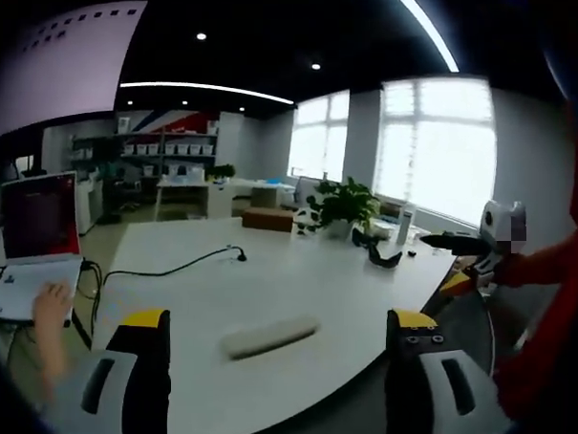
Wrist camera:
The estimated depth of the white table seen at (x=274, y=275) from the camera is 0.70 m.
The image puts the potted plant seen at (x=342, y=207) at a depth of 1.16 m.
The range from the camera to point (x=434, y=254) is 1.06 m.
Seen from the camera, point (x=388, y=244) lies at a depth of 1.18 m.
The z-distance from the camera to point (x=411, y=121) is 2.16 m.
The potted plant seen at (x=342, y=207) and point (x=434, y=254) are 0.71 m apart.
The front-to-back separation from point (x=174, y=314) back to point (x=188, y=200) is 4.39 m.
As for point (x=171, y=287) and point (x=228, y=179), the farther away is point (x=228, y=179).
